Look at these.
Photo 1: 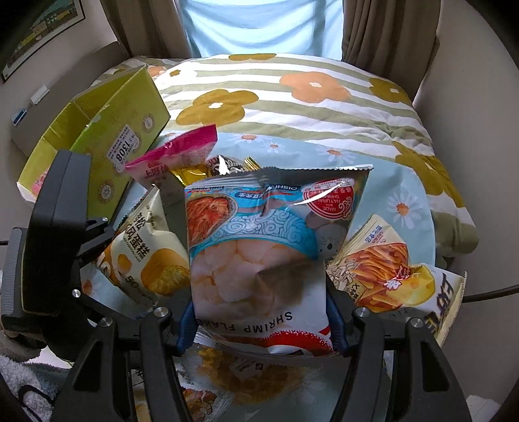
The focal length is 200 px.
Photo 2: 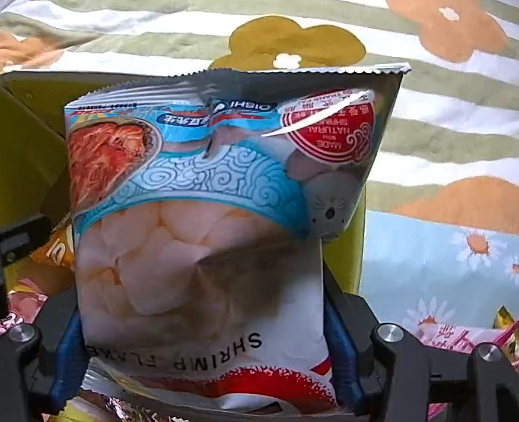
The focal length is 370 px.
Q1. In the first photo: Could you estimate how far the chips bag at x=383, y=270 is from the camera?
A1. 12.2 centimeters

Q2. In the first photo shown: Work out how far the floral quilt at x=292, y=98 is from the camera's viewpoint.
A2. 61.5 centimeters

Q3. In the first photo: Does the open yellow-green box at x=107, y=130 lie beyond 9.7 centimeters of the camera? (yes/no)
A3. yes

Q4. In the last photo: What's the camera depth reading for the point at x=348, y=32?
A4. 63.3 centimeters

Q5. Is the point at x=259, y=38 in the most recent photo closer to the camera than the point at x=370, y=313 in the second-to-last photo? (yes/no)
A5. no

